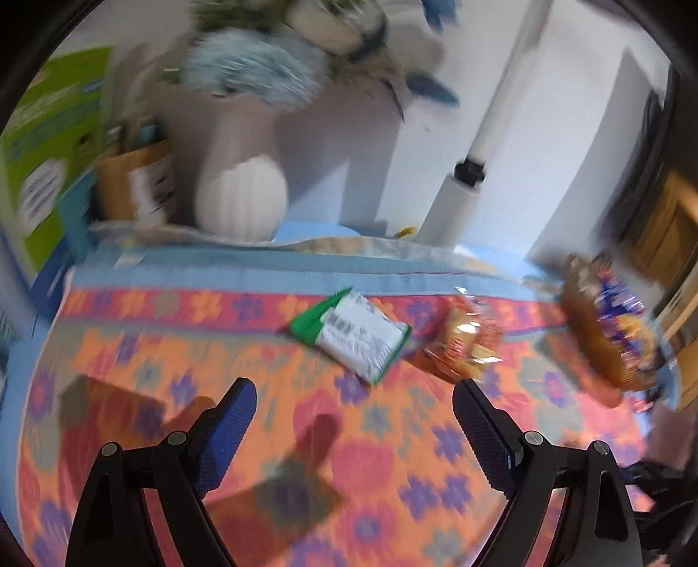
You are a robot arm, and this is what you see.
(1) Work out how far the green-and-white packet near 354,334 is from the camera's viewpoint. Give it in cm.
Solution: 19.9cm
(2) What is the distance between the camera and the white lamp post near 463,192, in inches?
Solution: 9.8in
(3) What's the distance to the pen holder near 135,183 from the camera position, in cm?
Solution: 17.0cm
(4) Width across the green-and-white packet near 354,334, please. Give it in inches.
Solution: 3.0in
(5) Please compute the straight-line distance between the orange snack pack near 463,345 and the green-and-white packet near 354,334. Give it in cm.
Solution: 8.8cm
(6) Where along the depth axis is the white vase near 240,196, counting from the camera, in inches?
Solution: 7.9in
